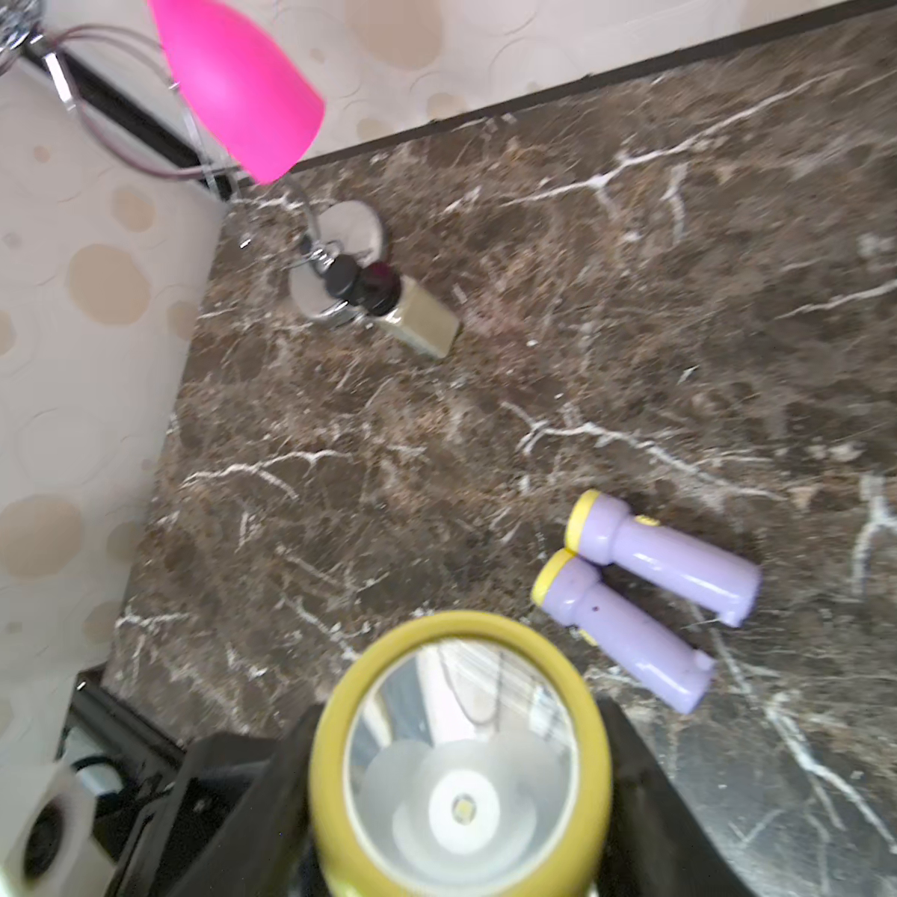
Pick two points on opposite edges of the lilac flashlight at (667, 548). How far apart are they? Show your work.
Physical span ≈ 3.7 cm
Edges: (651, 582), (676, 530)
Span in pixels = √((676 − 651)² + (582 − 530)²) = 58 px
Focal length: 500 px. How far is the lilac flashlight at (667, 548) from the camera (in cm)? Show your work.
Depth = focal length × physical span ÷ span in pixels = 500 × 3.7 ÷ 58 = 31.9 cm
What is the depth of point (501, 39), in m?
0.501
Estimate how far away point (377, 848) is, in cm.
6.8
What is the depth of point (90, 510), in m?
0.713
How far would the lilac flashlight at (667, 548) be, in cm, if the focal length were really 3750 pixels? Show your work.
Depth = focal length × physical span ÷ span in pixels = 3750 × 3.7 ÷ 58 = 239.2 cm
